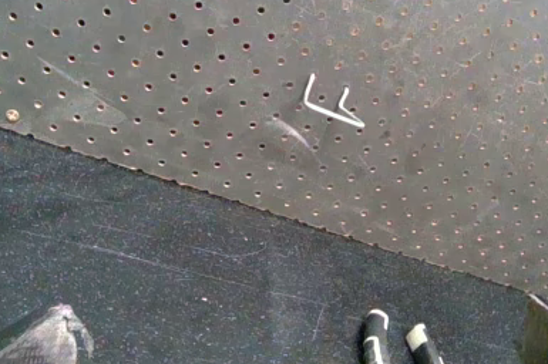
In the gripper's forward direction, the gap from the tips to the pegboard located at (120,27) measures twenty-three centimetres.
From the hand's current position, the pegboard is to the left.
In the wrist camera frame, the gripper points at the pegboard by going up.
